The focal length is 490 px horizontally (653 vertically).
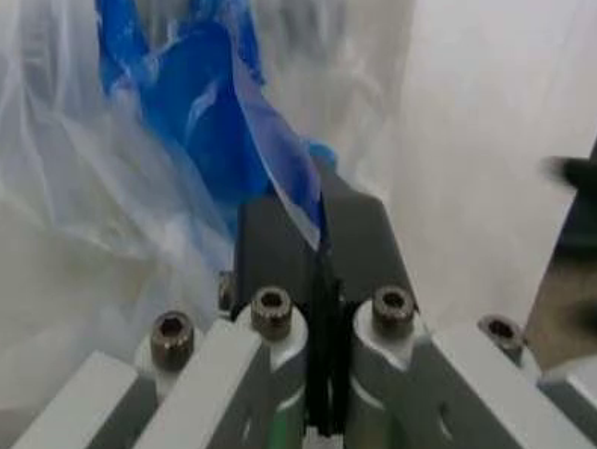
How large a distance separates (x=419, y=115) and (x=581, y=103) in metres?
0.223

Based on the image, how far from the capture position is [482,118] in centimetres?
44.7

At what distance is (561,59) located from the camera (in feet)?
1.534

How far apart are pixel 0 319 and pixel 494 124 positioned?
1.345ft

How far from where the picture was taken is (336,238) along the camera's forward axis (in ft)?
0.343

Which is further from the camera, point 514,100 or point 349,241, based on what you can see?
point 514,100

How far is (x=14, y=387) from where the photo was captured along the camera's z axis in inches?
9.86

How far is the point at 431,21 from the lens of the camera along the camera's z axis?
366mm

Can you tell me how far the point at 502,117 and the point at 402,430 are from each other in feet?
1.379

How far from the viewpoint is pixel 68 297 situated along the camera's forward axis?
24.7cm

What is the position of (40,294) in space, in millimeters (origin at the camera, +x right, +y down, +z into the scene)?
(-132, 27, 241)

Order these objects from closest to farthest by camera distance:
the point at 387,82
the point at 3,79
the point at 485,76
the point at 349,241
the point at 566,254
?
the point at 349,241
the point at 3,79
the point at 387,82
the point at 485,76
the point at 566,254

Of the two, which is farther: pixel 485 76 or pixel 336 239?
pixel 485 76

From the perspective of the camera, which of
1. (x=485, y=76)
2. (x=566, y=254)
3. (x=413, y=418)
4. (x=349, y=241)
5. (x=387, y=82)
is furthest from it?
(x=566, y=254)

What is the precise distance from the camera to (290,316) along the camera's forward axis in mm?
90

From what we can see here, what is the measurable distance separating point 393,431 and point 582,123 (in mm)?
537

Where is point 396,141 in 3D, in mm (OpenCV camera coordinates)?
(78, -50, 399)

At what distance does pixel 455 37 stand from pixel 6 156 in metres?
0.322

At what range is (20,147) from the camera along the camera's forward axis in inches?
8.22

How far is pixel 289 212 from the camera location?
4.67 inches

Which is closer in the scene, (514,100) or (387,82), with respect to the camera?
(387,82)

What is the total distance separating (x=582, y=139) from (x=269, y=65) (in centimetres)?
41.1

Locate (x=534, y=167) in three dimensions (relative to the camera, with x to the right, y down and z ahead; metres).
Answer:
(0.242, -0.045, 0.523)
